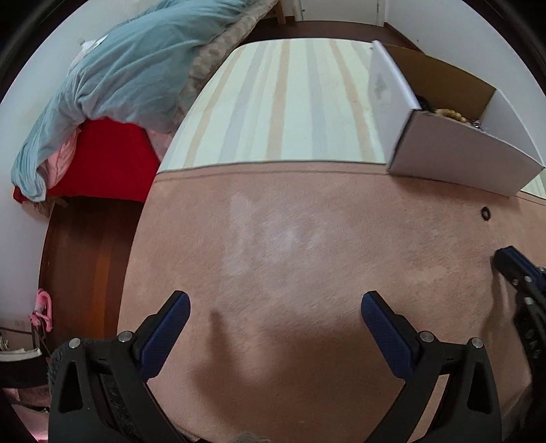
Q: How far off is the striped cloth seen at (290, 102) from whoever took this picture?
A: 19.4 cm
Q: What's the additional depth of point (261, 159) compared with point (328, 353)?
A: 5.6 cm
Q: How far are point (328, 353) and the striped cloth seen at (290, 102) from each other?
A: 23.2 cm
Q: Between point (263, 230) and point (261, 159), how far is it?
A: 6.5 cm
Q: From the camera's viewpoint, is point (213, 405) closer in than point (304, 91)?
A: Yes
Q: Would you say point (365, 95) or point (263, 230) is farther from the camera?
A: Point (365, 95)
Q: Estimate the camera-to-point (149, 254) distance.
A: 16.2 cm
